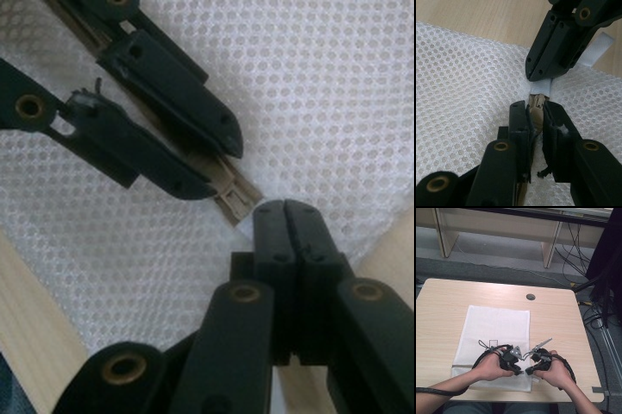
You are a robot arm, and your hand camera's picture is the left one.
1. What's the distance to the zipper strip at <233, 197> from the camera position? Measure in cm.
about 12 cm
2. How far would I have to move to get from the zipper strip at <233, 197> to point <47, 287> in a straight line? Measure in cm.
about 7 cm
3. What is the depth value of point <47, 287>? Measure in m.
about 0.14 m
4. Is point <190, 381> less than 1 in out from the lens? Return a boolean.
false
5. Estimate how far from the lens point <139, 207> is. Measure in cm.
about 13 cm
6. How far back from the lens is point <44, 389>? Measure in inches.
about 6 in
